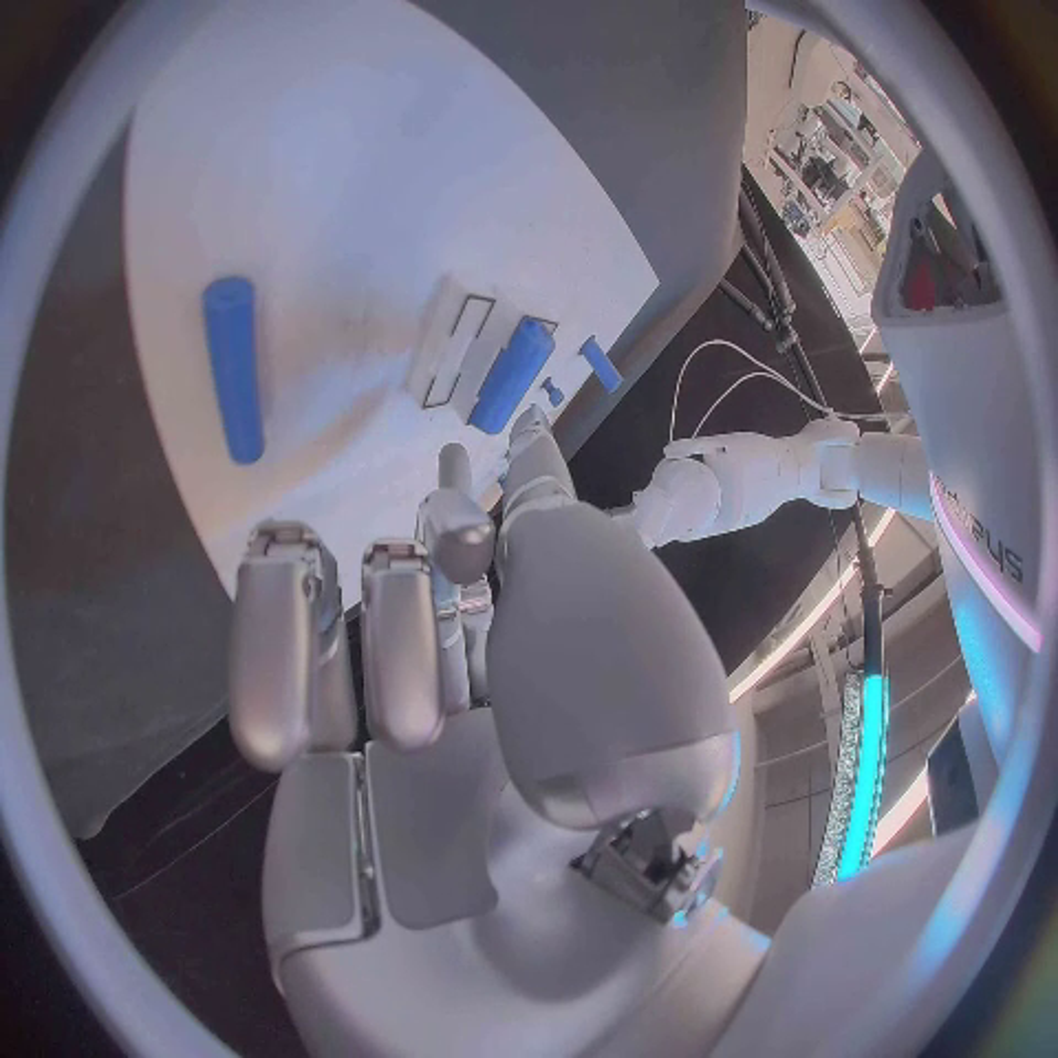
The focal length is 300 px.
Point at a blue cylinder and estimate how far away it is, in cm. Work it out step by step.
Location: (512, 371)
Endpoints: (480, 427), (544, 322)
Span in the image = sqrt((544 - 480)^2 + (427 - 322)^2) = 123 px
Actual span ≈ 6.2 cm
Depth = focal length * actual span / span in the image = 300 * 6.2 / 123 = 15.1 cm
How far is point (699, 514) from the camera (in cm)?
32.9
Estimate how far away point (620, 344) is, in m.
0.352
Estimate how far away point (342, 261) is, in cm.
7.0
